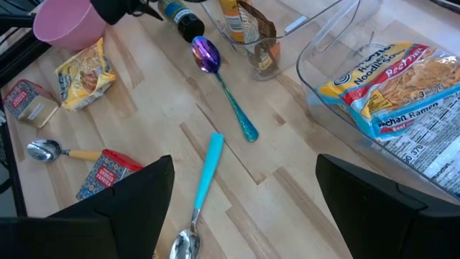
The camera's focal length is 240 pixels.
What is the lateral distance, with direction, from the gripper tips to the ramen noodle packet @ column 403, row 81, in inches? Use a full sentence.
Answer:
The TCP must translate sideways to align with the ramen noodle packet @ column 403, row 81, by 6.8 in to the right.
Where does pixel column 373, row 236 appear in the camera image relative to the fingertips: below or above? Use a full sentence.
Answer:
Pixel column 373, row 236 appears below the fingertips in the camera image.
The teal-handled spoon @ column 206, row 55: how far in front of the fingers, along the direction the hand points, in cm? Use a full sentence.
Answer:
The teal-handled spoon @ column 206, row 55 lies ahead of the gripper tips, along the gripper axis, by 30.5 cm.
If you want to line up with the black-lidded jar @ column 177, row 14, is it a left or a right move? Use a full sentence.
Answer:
The lateral correction needed for the black-lidded jar @ column 177, row 14 is to the left.
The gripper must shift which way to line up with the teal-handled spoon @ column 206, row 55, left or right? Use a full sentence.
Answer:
Measured against the claw, the teal-handled spoon @ column 206, row 55 lies left.
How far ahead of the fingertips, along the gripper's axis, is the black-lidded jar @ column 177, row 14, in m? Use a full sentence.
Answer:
Measured along the approach axis, the fingertips are short of the black-lidded jar @ column 177, row 14 by 0.352 m.
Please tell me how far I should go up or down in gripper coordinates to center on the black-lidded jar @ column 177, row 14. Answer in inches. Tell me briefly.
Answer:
The gripper should go 3.8 in up.
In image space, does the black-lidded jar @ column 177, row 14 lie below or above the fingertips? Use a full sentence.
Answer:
In the photo, the black-lidded jar @ column 177, row 14 is above the fingertips.
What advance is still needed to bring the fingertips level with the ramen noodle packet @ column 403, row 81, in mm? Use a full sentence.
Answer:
The along-axis distance from the fingertips to the ramen noodle packet @ column 403, row 81 works out to 150 mm.
